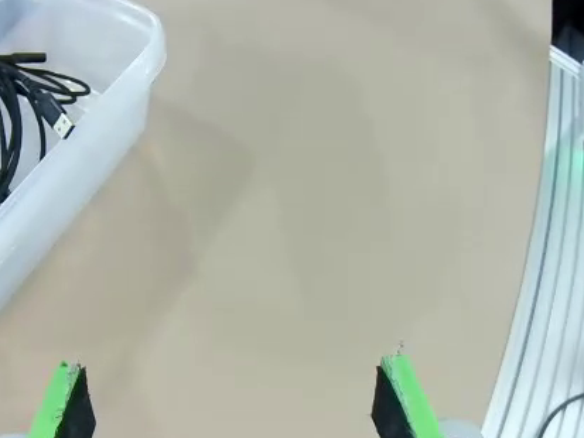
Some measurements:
### How far does the surface at (137, 291) sit from the surface at (12, 57)?
254 millimetres

### What's the depth of the surface at (132, 424) in this frame?
335 millimetres

### Judging by depth only, is the surface at (194, 341) nearer to the viewer than the surface at (287, 229)?
yes

### For this image, determine the depth of the surface at (12, 57).
413 millimetres

### depth from camera for the surface at (137, 291)
383 millimetres

### Is the surface at (20, 199) nearer the camera than the surface at (123, 273) is?
yes

### If you stretched a string from the surface at (123, 273) straight to the surface at (132, 424), how long would it be?
120 millimetres

